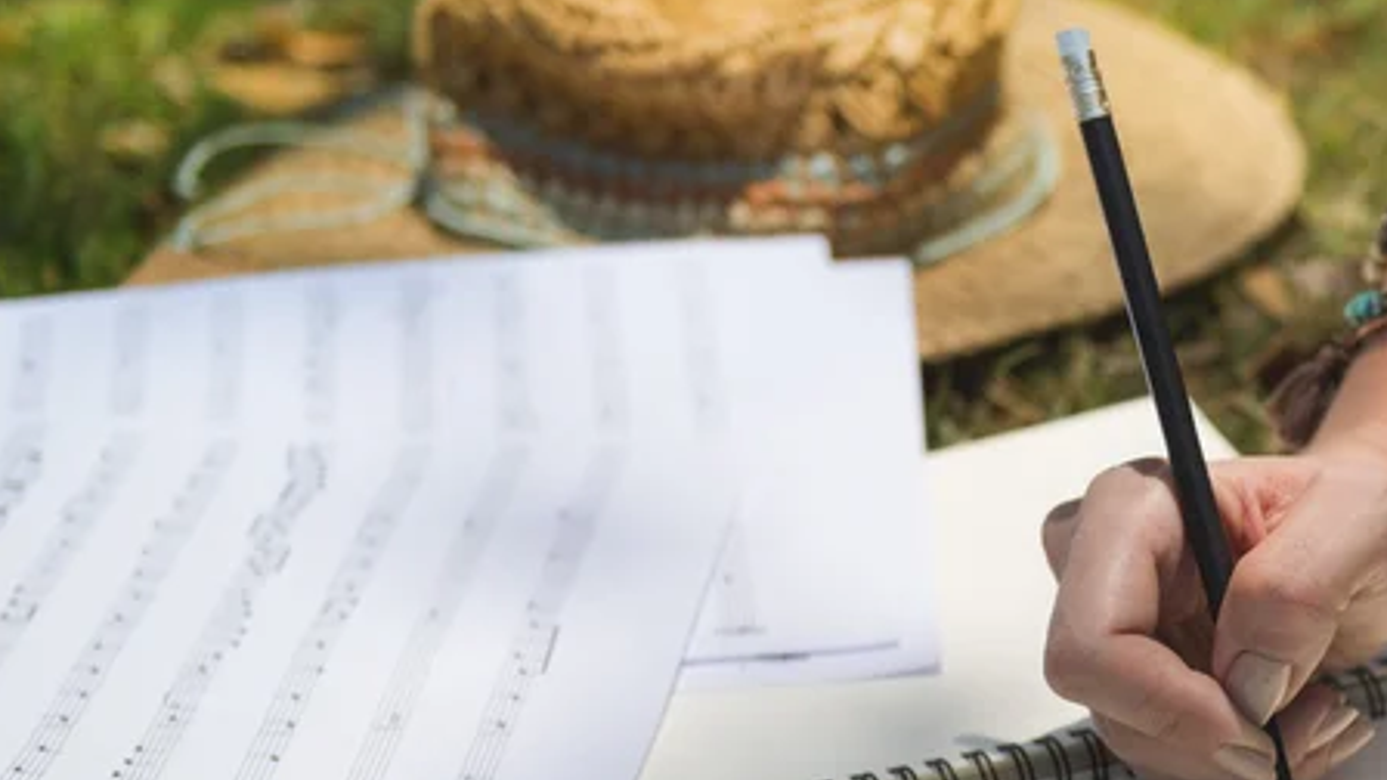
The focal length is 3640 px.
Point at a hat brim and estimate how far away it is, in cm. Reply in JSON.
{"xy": [1023, 267], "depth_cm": 100.6}
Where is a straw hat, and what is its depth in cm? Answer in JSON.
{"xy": [766, 94], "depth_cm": 95.8}
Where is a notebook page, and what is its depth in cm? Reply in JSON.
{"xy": [970, 639], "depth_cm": 82.0}
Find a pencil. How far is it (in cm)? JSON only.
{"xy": [1171, 400], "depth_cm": 73.5}
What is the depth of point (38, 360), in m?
0.89
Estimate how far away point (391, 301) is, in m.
0.93
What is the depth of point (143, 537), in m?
0.84
